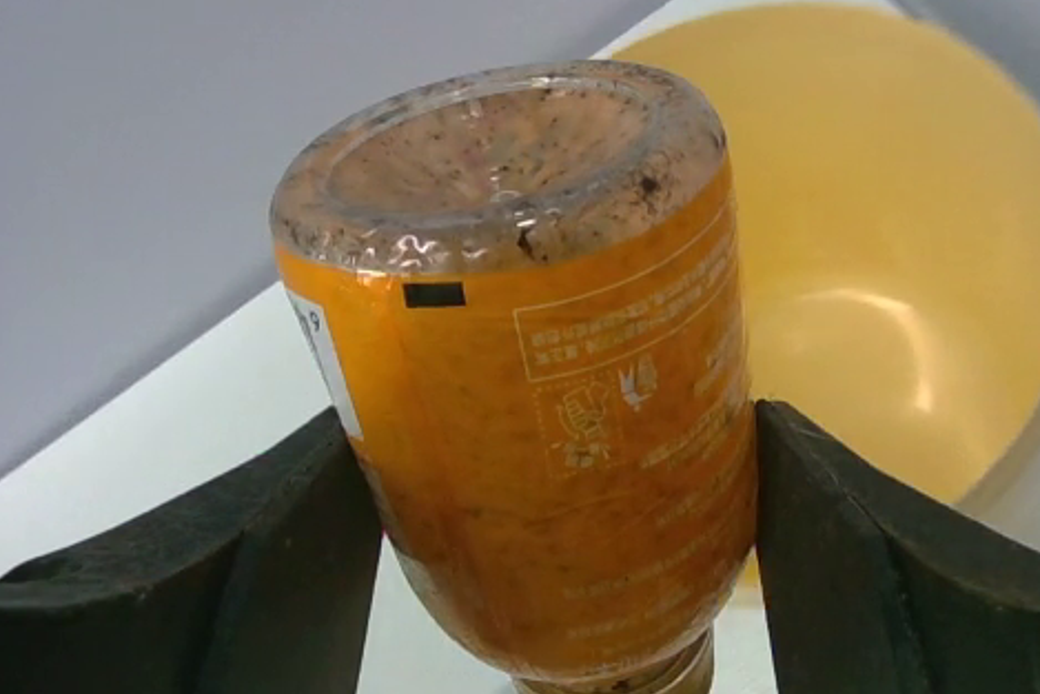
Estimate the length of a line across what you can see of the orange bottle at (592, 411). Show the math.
Real span ≈ 5.4 cm
Opposite edges: (348, 435), (748, 397)
Apparent span = sqrt((748 - 348)^2 + (435 - 397)^2) = 402 px
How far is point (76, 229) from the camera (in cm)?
63.9
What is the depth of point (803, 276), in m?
0.503
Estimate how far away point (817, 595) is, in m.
0.105
